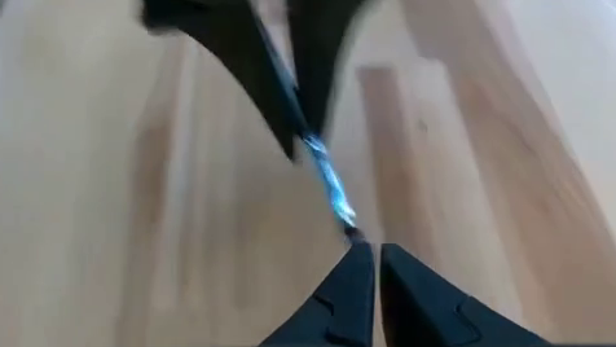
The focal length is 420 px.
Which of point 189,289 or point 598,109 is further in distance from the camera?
point 598,109

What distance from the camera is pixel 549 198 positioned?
15.9 centimetres

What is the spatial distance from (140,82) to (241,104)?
0.055 meters

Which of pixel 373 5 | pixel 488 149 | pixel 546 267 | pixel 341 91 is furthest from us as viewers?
pixel 373 5

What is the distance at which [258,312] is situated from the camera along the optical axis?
146mm

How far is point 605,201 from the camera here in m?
0.156

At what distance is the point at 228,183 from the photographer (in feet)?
0.580

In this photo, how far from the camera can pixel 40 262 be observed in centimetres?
16.4

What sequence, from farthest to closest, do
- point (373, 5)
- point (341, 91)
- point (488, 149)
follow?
1. point (373, 5)
2. point (341, 91)
3. point (488, 149)

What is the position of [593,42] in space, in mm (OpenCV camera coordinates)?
(148, -68, 207)

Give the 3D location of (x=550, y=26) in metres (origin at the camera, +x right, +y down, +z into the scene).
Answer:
(0.130, -0.079, 0.216)

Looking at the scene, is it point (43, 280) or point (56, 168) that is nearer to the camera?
point (43, 280)

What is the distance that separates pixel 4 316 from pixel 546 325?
18.8 cm

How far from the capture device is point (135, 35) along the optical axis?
23.7 centimetres

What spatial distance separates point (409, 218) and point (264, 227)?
2.22 inches

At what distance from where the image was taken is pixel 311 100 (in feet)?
0.465

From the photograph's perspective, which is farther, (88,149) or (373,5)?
(373,5)

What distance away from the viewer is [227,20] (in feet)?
0.374

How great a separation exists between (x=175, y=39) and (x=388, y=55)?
114 mm

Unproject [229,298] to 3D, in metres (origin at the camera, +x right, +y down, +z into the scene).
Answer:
(-0.027, 0.044, 0.149)

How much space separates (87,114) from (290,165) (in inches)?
4.04

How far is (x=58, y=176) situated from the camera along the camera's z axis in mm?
186

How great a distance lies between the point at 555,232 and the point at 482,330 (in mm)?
114
